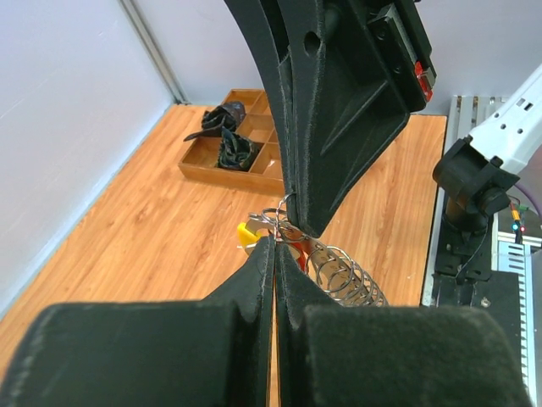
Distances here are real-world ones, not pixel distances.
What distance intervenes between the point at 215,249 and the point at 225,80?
498mm

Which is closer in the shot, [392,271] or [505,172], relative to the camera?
[505,172]

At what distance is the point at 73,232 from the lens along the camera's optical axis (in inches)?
28.31

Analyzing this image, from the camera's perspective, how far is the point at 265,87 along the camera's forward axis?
0.162 metres

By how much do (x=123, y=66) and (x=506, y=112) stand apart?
813 mm

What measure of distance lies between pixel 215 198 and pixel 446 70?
0.532m

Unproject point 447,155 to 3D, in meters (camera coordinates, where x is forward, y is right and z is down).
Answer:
(0.430, 0.224, -0.067)

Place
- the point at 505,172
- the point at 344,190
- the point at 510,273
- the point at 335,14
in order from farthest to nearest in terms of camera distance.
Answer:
the point at 510,273 → the point at 505,172 → the point at 344,190 → the point at 335,14

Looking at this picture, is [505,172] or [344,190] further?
[505,172]

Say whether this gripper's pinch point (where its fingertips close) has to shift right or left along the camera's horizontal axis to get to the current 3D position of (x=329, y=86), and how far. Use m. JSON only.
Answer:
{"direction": "right", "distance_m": 0.025}

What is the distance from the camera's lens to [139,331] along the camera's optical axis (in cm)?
3.3

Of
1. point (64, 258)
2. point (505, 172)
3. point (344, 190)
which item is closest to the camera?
point (344, 190)

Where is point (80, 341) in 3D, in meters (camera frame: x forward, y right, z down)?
(0.032, -0.019, 0.013)

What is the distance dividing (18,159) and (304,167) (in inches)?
28.02

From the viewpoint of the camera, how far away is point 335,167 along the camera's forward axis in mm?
155

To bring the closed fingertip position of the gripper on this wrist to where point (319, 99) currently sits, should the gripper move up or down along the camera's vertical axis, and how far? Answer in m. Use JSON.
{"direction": "up", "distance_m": 0.064}

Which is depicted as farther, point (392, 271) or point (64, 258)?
point (64, 258)

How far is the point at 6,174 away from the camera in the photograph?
0.619 m

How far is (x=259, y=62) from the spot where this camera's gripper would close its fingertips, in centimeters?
8.9

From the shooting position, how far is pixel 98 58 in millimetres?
749

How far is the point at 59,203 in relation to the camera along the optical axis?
0.717 metres

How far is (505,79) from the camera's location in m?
0.632

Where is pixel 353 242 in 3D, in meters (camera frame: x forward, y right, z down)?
(0.542, 0.127, 0.060)

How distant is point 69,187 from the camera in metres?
0.734

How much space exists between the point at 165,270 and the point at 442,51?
66.6cm

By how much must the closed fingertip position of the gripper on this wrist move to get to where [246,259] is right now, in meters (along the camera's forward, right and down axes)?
(0.424, -0.051, 0.072)

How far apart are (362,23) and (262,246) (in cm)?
10.3
